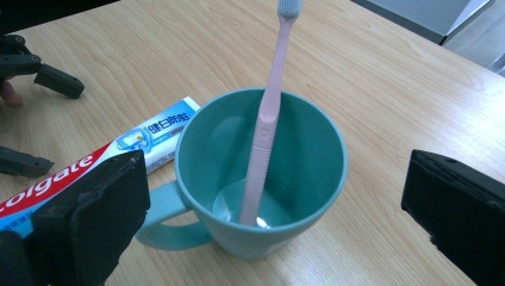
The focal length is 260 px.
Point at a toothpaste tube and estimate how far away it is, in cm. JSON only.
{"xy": [153, 137], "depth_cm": 23.0}
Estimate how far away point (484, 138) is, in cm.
26.8
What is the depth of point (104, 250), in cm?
6.2
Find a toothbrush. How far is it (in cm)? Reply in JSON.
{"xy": [262, 144], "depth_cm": 15.7}
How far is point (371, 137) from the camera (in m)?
0.265
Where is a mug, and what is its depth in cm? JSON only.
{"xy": [307, 167], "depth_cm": 17.8}
